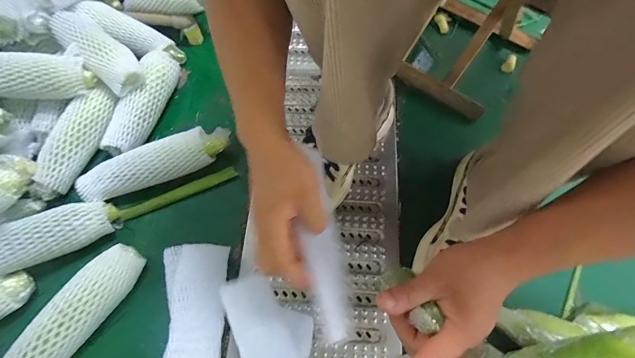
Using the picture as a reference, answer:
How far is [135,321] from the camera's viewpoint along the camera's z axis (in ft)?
1.586

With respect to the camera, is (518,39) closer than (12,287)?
No

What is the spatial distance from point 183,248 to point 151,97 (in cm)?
29.3

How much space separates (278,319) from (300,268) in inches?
5.85

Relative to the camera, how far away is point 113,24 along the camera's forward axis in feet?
2.071

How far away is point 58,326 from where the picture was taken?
423mm

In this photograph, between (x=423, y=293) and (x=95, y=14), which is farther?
(x=95, y=14)

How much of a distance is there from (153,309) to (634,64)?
58.5 cm

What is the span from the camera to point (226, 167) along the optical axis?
57.0 centimetres

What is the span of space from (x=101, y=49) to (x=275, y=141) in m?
0.436

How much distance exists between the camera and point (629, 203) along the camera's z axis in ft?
0.805

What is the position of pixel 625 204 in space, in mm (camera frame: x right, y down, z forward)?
(232, 19, 247)

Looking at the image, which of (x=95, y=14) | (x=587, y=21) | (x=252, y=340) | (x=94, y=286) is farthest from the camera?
(x=95, y=14)

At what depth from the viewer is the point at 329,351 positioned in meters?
0.463

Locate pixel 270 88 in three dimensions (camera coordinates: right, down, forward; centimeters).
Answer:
(-4.8, -9.3, 33.4)

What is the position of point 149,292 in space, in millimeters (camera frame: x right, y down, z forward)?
(-255, 171, 496)

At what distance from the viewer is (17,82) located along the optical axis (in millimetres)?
517

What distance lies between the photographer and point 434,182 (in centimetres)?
63.6

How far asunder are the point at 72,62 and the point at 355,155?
1.651 feet

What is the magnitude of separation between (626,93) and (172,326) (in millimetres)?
501

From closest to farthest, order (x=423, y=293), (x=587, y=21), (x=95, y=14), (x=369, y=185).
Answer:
(x=587, y=21) < (x=423, y=293) < (x=369, y=185) < (x=95, y=14)

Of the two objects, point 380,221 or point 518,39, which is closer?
point 380,221

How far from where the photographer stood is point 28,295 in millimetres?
479
